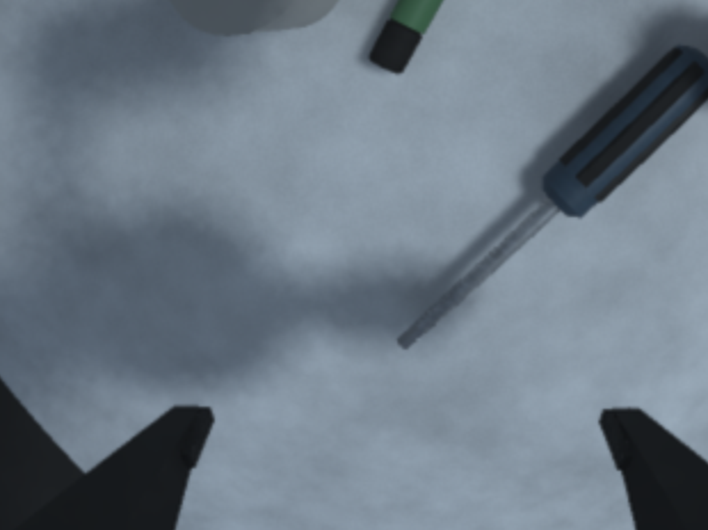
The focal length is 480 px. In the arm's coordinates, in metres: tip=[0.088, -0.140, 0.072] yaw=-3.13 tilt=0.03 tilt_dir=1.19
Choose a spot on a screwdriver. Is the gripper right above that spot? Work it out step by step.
Screwdriver: pixel (597, 163)
Spot straight below the gripper: (410, 271)
Gap right in the picture ≈ 0.052 m
Gap up in the picture ≈ 0.045 m
Picture right, in the arm's axes = (cos(yaw), sin(yaw)) = (cos(-3.13), sin(-3.13)) = (-1.000, -0.012)
Picture up, in the arm's axes = (-sin(yaw), cos(yaw)) = (0.012, -1.000)
Move = gap right × picture right + gap up × picture up = 0.052 × (-1.000, -0.012) + 0.045 × (0.012, -1.000) = (-0.051, -0.046) m
Target = tip + move = (0.088, -0.140) + (-0.051, -0.046) = (0.037, -0.186) m
Distance to move = √((-0.051)² + (-0.046)²) = 0.069 m
Lined up (within 0.02 m)? 0.069 ≥ 0.02, so no
